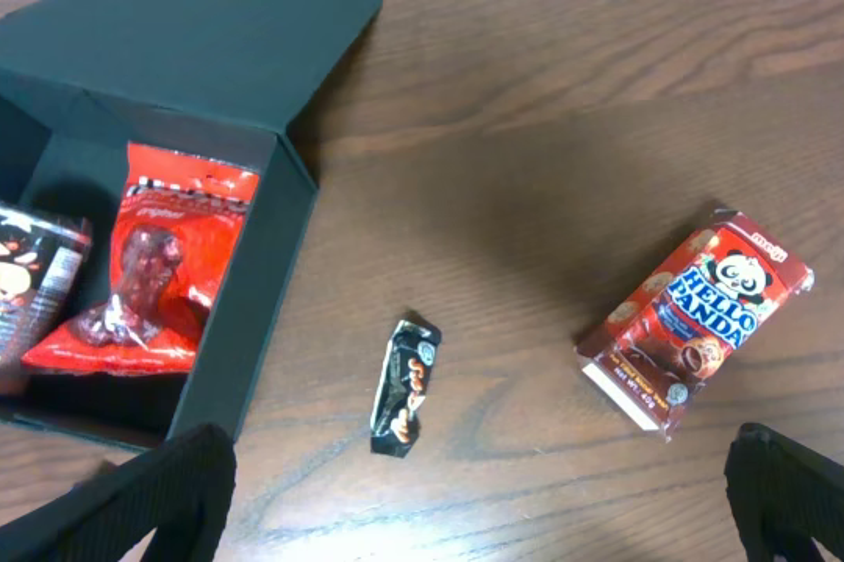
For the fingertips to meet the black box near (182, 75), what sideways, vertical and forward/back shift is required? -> left by 18 cm / up by 6 cm / forward by 24 cm
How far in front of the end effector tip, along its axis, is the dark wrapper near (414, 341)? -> 20 cm
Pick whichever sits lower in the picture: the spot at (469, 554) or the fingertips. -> the spot at (469, 554)
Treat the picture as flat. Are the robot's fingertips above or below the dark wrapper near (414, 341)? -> below
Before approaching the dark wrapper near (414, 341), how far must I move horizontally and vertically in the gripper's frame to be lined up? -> left by 4 cm / down by 10 cm
